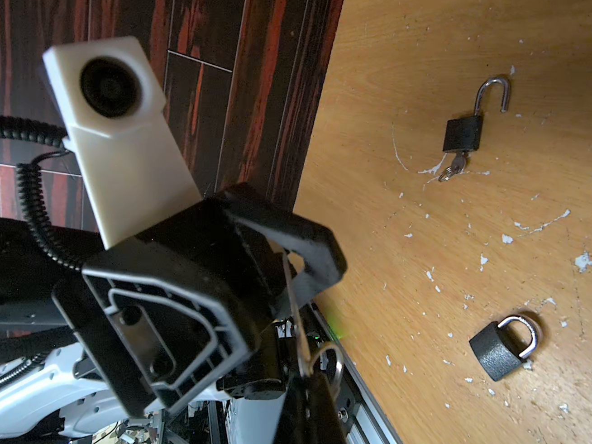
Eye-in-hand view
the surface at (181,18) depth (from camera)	51.4 cm
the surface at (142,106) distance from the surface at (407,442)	36.3 cm
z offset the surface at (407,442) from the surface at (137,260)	20.0 cm
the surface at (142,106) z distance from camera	13.5 cm
